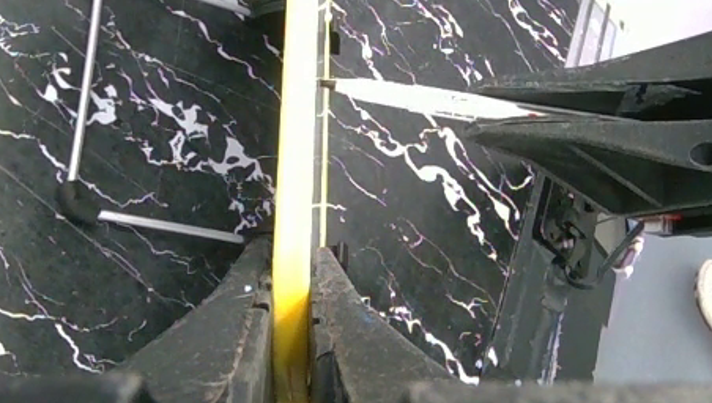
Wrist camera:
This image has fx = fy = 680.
Operator: Work out how far the surface at (693,292) is from the camera's viewpoint.
Robot: Around 771 mm.
Operator: Say the depth of the surface at (363,210).
Robot: Around 466 mm.
Operator: Distance of the surface at (18,10) from the lens?
Robot: Around 338 mm.
